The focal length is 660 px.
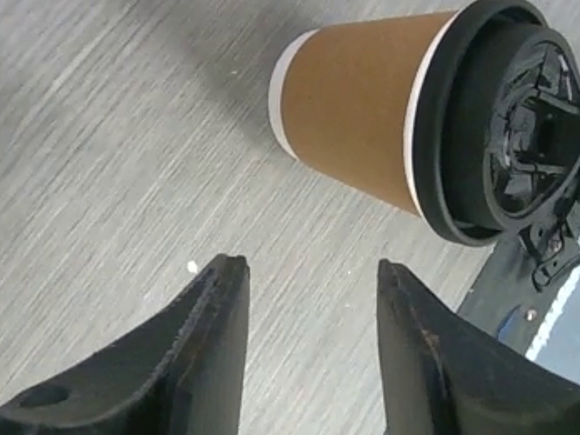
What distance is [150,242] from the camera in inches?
10.23

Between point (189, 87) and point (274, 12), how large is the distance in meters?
0.051

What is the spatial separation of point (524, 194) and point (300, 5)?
0.126 metres

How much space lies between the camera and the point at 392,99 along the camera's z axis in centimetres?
21.4

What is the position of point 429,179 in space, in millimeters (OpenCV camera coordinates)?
(45, -12, 209)

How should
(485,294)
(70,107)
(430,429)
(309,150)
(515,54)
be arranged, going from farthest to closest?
(485,294) → (309,150) → (70,107) → (515,54) → (430,429)

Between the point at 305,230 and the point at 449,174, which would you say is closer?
the point at 449,174

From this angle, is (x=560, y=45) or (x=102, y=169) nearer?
(x=560, y=45)

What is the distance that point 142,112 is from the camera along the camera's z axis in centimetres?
24.4

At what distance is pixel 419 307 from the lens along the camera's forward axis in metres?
0.109

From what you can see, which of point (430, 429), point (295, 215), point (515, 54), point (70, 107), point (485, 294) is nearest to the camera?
point (430, 429)

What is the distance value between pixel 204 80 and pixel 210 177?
40 millimetres

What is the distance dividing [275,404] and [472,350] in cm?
25.2

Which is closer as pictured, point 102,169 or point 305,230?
point 102,169

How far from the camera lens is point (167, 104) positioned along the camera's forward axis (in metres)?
0.250

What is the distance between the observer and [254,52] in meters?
0.270

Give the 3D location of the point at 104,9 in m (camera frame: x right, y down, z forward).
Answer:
(-0.064, -0.072, 0.225)

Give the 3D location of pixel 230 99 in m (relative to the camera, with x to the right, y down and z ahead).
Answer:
(-0.024, -0.049, 0.268)

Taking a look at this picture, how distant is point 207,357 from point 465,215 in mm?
142

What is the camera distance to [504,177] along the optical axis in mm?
215

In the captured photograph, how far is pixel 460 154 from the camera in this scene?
0.206 meters

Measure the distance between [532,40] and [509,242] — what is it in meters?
0.257

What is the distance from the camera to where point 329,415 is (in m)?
0.359
